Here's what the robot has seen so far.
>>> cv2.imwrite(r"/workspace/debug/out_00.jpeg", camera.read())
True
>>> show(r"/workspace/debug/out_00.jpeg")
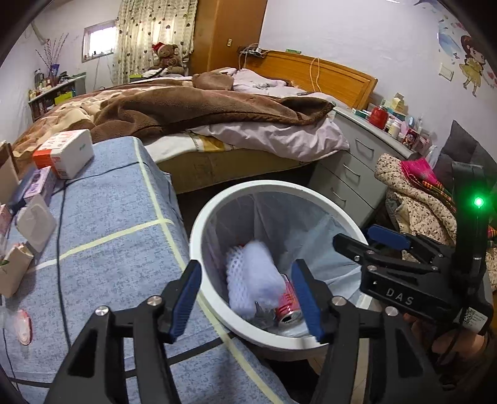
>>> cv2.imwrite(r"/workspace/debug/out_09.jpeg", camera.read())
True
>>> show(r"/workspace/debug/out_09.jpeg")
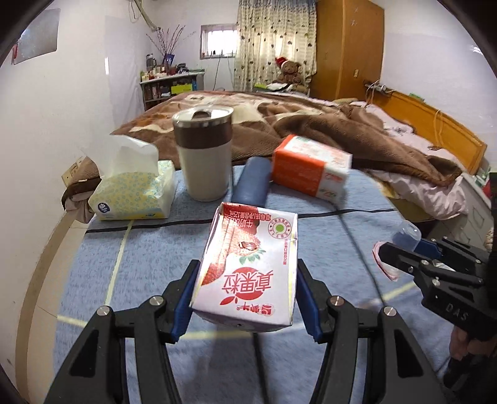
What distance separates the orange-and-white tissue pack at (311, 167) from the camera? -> 28.0 centimetres
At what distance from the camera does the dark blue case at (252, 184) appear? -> 29.3 centimetres
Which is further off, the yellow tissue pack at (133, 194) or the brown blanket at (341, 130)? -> the brown blanket
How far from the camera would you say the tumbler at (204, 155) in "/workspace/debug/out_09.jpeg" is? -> 24.0 centimetres
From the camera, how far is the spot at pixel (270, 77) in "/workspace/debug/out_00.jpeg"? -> 130.7 centimetres
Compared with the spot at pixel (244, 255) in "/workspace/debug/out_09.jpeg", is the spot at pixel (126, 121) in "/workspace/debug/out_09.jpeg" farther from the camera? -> yes
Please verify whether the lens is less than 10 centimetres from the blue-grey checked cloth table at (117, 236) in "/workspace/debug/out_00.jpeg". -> no
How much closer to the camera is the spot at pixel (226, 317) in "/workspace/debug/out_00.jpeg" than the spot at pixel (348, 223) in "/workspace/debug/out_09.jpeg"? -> 12.2 centimetres
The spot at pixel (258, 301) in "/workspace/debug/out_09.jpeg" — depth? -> 8.2 centimetres
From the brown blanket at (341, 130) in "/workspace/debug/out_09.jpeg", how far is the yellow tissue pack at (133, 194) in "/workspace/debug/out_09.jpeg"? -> 65.3 centimetres
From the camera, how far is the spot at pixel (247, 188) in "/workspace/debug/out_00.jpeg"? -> 27.3 centimetres
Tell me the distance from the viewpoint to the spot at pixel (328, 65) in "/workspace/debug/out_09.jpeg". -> 146.4 centimetres
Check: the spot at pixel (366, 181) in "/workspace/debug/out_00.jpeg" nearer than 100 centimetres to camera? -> yes
